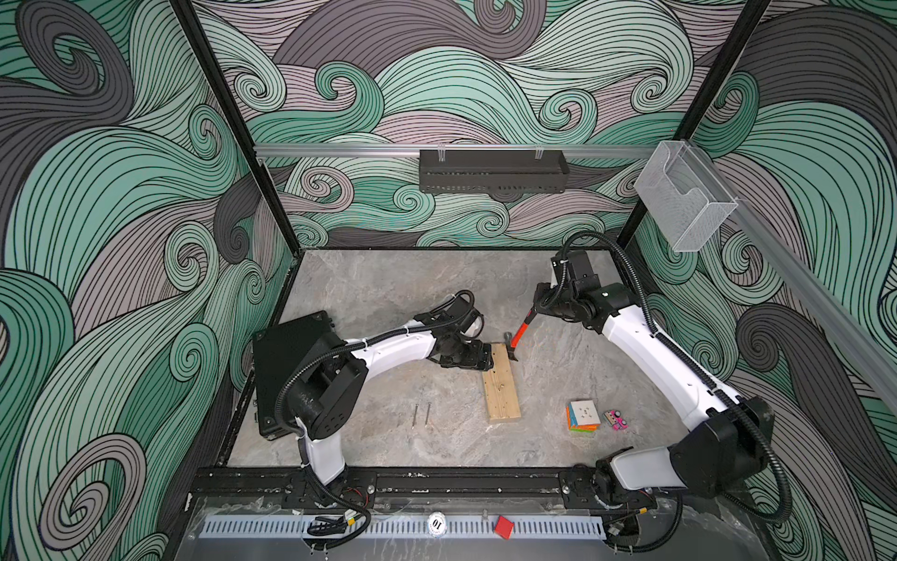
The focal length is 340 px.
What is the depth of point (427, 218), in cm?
118.1
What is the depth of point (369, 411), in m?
0.87
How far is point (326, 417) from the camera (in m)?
0.46
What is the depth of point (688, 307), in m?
0.94
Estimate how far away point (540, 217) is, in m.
1.18
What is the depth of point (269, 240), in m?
1.10
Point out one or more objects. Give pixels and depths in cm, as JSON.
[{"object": "wooden block with nails", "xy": [503, 402], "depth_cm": 84.2}, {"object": "claw hammer red black handle", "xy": [512, 342], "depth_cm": 94.1}, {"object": "colourful puzzle cube", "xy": [581, 416], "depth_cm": 80.3}, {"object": "small pink toy", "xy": [613, 417], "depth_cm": 82.9}, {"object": "black base rail", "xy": [367, 486], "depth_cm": 74.8}]
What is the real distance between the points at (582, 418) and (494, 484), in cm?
25.4
